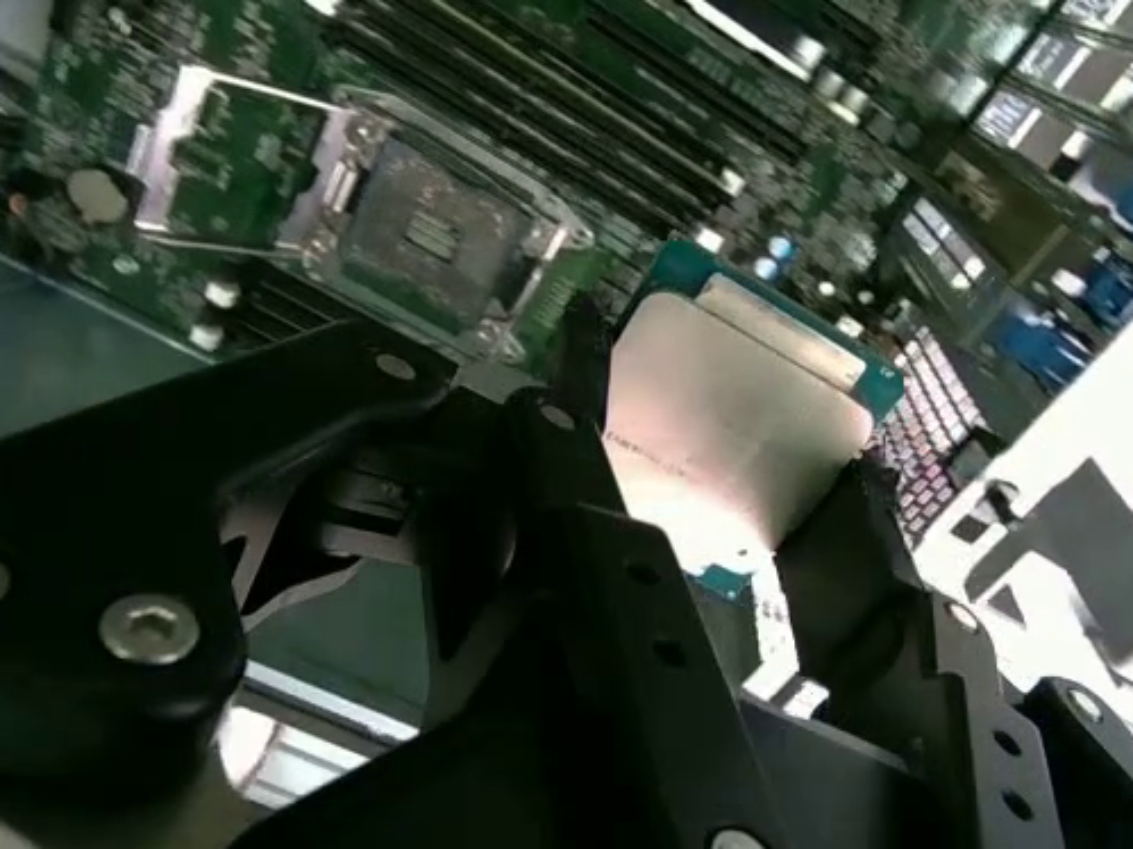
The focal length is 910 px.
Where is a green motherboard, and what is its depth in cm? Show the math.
Position in the image: (439, 144)
Edges: (23, 160), (902, 160)
Size in pixels = 902 - 23 = 879 px
Physical size ≈ 32.2 cm
Distance = focal length * physical size / size in pixels = 910 * 32.2 / 879 = 33.3 cm
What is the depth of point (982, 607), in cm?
39.7
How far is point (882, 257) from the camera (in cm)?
34.2
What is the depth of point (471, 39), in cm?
30.3
